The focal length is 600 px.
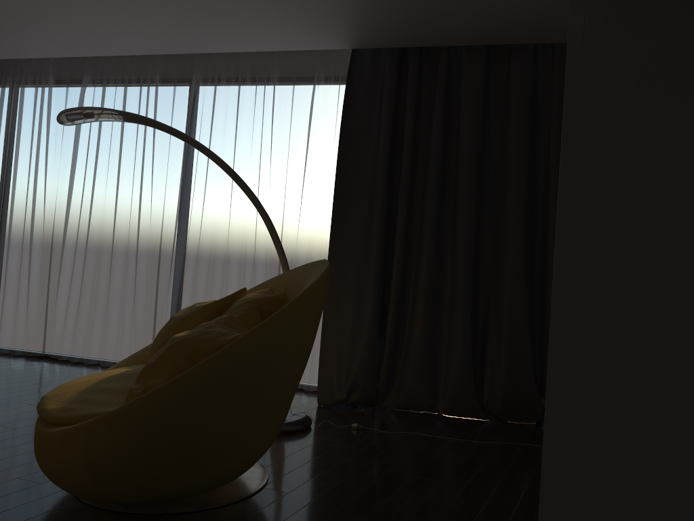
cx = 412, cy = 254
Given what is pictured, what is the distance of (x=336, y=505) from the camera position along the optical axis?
2429 mm

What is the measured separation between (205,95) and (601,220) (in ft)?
16.0

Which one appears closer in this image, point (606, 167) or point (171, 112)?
point (606, 167)

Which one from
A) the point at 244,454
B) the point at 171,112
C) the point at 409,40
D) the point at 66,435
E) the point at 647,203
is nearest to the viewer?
the point at 647,203

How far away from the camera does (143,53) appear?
4.54 metres

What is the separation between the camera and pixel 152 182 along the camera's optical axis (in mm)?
5028

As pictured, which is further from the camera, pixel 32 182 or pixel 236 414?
pixel 32 182

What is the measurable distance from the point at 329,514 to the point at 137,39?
3589mm

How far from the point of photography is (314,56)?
4.77 metres

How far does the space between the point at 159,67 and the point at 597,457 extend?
5.32 m

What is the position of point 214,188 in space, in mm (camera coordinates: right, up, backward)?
(-1635, 541, -4922)

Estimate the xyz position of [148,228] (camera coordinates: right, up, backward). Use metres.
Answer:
(-2.25, 0.22, -5.06)

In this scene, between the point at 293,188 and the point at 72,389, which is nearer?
the point at 72,389

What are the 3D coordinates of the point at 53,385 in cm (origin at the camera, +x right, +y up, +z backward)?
(-256, -93, -424)

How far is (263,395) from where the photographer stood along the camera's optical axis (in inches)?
84.2

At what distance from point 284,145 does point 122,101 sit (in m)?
1.64

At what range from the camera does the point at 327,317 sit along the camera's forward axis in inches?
166

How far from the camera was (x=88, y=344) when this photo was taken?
16.7 ft

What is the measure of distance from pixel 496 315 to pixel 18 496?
2769 millimetres

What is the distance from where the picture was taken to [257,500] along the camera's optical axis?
242cm

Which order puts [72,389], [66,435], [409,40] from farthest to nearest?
[409,40] > [72,389] > [66,435]

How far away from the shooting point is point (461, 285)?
4.00 metres

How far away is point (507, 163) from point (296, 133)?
1778 mm
